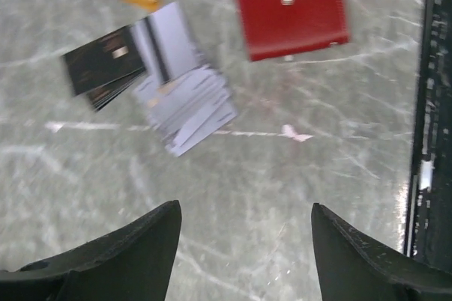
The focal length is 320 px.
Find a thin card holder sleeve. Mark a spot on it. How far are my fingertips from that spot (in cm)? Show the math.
Where the fingertips would meet: pixel (245, 210), depth ≈ 14.9 cm
Thin card holder sleeve: pixel (293, 20), depth ≈ 33.1 cm
Ahead = object depth − fingertip depth = 33.1 − 14.9 = 18.2 cm
Right of the fingertips ≈ 4.2 cm
Down from the fingertips ≈ -17.4 cm
Distance = √(ahead² + right² + down²) = √(18.2² + 4.2² + (-17.4)²) = 25.5 cm
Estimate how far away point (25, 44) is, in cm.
40.4
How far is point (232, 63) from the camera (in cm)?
36.1
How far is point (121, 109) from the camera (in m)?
0.384
